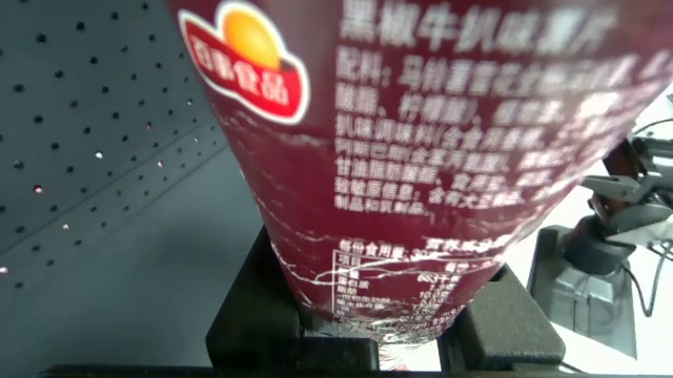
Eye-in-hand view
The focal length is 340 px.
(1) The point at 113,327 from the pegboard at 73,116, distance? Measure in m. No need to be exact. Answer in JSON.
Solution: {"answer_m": 0.21}
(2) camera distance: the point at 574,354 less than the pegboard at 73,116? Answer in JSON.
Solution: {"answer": false}
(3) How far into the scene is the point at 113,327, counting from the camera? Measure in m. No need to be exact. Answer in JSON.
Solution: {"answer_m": 0.33}
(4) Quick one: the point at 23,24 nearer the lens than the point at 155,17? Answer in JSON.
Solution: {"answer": true}
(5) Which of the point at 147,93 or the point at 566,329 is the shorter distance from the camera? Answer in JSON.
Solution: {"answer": "point at 147,93"}
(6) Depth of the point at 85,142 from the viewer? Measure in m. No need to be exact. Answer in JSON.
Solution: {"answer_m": 0.27}
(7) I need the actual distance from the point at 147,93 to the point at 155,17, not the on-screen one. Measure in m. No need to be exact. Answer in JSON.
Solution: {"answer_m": 0.06}
